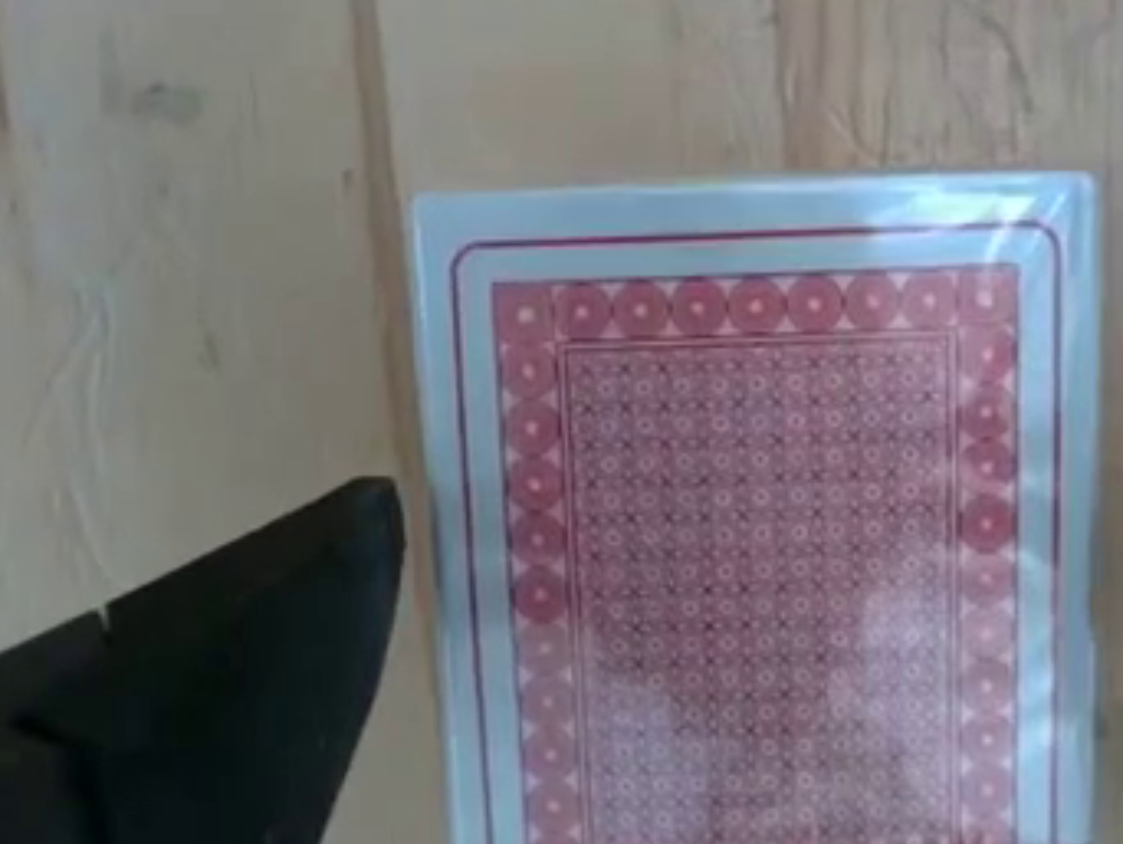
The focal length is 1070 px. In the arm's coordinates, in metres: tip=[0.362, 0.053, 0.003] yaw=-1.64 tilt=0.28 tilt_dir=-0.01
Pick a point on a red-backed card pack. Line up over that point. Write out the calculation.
Red-backed card pack: at (763, 540)
Spot straight below the gripper: (774, 503)
Error right in the picture ≈ -0.002 m
Error up in the picture ≈ -0.004 m
Picture right, in the arm's axes = (cos(yaw), sin(yaw)) = (cos(-1.64), sin(-1.64)) = (-0.069, -0.998)
Picture up, in the arm's axes = (-sin(yaw), cos(yaw)) = (0.998, -0.069)
Move = error right × picture right + error up × picture up = -0.002 × (-0.069, -0.998) + (-0.004) × (0.998, -0.069) = (-0.004, 0.002) m
Target = tip + move = (0.362, 0.053) + (-0.004, 0.002) = (0.358, 0.055) m
Distance to move = √((-0.004)² + 0.002²) = 0.004 m
Lined up to begin with (within 0.02 m)? 0.004 < 0.02, so yes
